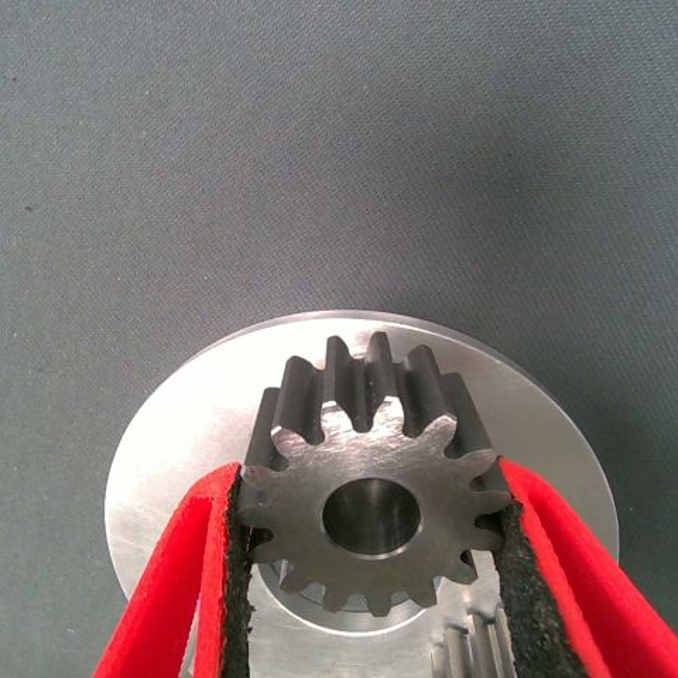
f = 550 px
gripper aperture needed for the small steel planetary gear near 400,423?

3.9cm

